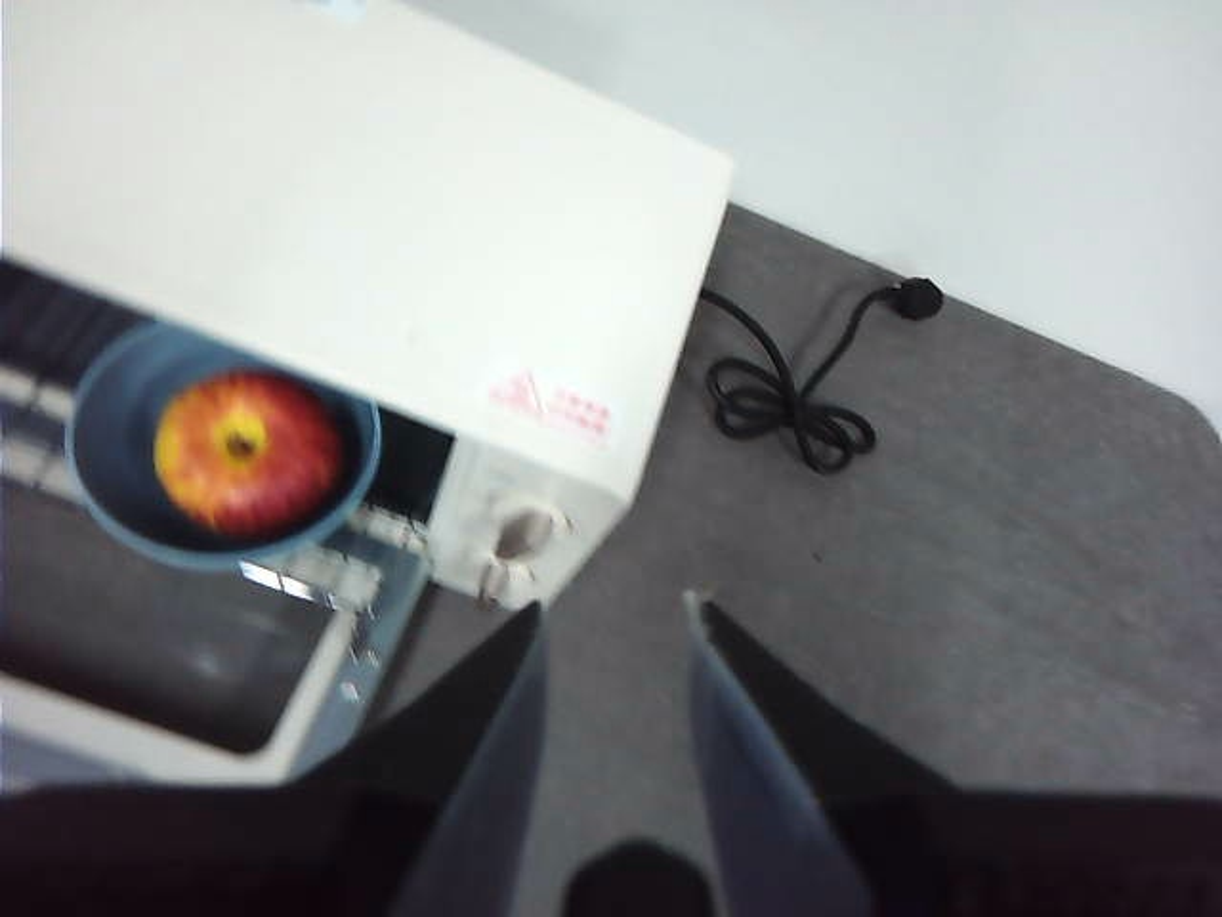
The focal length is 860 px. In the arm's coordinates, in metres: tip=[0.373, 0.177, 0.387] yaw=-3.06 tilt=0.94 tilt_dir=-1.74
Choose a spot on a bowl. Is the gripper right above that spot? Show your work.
Bowl: at (115, 501)
Going straight down, the gripper lands at: (377, 853)
Error right in the image ≈ -0.132 m
Error up in the image ≈ 0.113 m
Image right, in the arm's axes = (cos(yaw), sin(yaw)) = (cos(-3.06), sin(-3.06)) = (-0.997, -0.082)
Image up, in the arm's axes = (-sin(yaw), cos(yaw)) = (0.082, -0.997)
Move = error right × image right + error up × image up = -0.132 × (-0.997, -0.082) + 0.113 × (0.082, -0.997) = (0.141, -0.102) m
Target = tip + move = (0.373, 0.177) + (0.141, -0.102) = (0.514, 0.075) m
Distance to move = √(0.141² + (-0.102)²) = 0.174 m
Lined up (within 0.02 m)? 0.174 ≥ 0.02, so no
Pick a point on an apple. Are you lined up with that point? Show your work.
Apple: at (245, 453)
Going straight down, the gripper lands at: (377, 853)
Error right in the image ≈ -0.087 m
Error up in the image ≈ 0.133 m
Image right, in the arm's axes = (cos(yaw), sin(yaw)) = (cos(-3.06), sin(-3.06)) = (-0.997, -0.082)
Image up, in the arm's axes = (-sin(yaw), cos(yaw)) = (0.082, -0.997)
Move = error right × image right + error up × image up = -0.087 × (-0.997, -0.082) + 0.133 × (0.082, -0.997) = (0.098, -0.125) m
Target = tip + move = (0.373, 0.177) + (0.098, -0.125) = (0.471, 0.052) m
Distance to move = √(0.098² + (-0.125)²) = 0.159 m
Lined up (within 0.02 m)? 0.159 ≥ 0.02, so no
